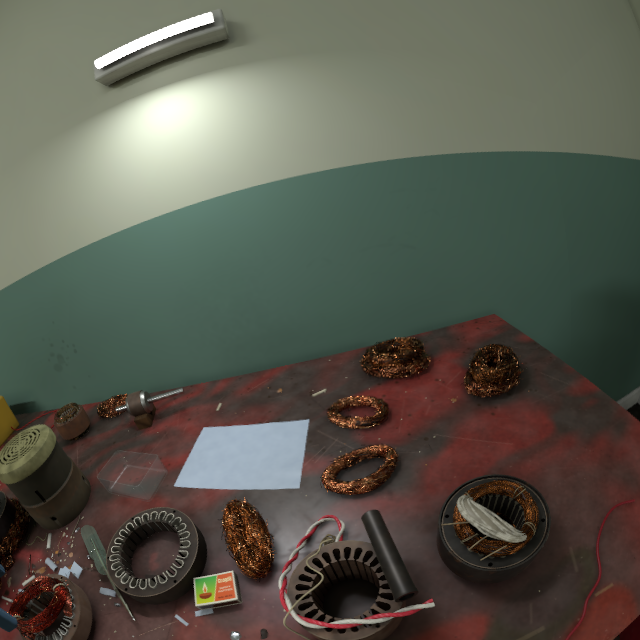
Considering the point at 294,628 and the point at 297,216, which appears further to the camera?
the point at 297,216

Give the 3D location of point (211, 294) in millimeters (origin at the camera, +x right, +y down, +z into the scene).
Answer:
(-239, -56, 675)

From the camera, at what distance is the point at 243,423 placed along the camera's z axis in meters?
0.557

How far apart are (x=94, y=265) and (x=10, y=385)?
631 millimetres

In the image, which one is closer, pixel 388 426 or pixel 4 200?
pixel 388 426

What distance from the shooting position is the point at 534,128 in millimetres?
582

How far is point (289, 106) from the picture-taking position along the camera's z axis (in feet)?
1.790

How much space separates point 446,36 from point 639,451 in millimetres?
883

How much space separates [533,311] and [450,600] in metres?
0.794

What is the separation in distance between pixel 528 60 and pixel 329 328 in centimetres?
89.7

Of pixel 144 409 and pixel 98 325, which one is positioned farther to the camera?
pixel 98 325

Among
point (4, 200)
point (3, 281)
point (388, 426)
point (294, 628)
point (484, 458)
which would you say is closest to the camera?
point (294, 628)

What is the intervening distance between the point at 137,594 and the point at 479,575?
362 millimetres

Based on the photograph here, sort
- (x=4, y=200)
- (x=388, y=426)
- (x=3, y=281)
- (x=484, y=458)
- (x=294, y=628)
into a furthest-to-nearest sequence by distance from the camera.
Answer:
(x=3, y=281), (x=4, y=200), (x=388, y=426), (x=484, y=458), (x=294, y=628)

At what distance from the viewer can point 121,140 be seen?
0.526m

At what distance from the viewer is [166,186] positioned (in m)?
0.579

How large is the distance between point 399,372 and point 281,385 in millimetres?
244

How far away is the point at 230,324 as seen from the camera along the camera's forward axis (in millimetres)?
704

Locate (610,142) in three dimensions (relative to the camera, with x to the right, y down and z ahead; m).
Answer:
(0.908, -0.555, 0.590)

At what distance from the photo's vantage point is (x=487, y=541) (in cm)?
21.2

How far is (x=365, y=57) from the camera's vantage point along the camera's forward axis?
1.681ft

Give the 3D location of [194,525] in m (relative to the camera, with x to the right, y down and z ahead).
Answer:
(-0.158, 0.259, 0.324)

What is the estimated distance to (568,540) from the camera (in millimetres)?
211
